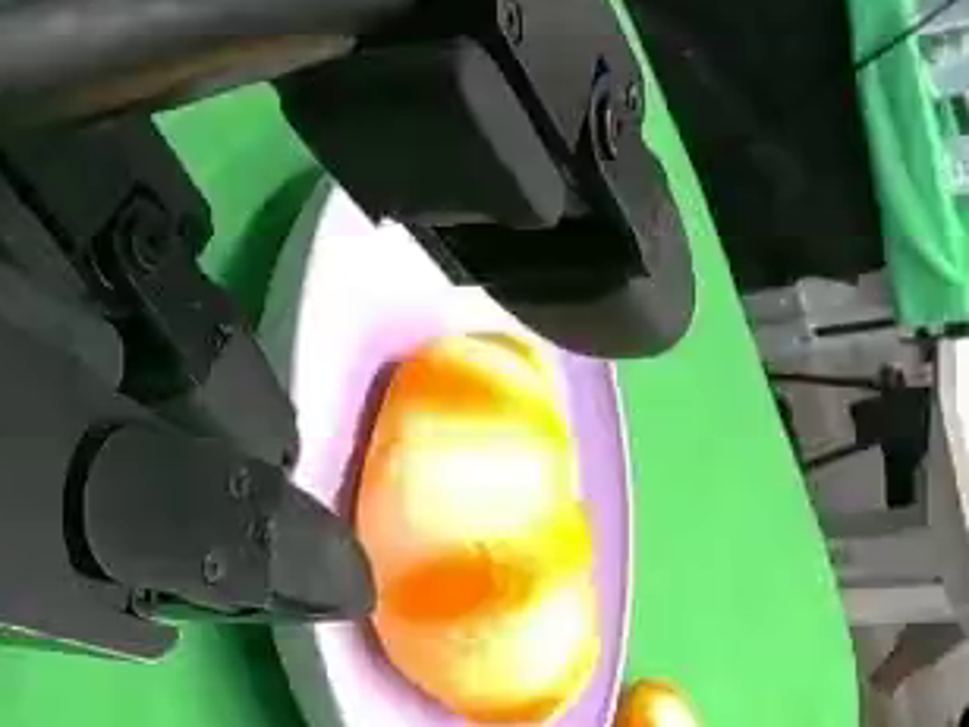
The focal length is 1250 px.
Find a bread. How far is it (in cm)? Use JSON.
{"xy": [473, 517], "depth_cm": 28.5}
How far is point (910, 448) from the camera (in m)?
2.94
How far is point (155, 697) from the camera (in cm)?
23.5
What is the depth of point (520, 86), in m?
0.12
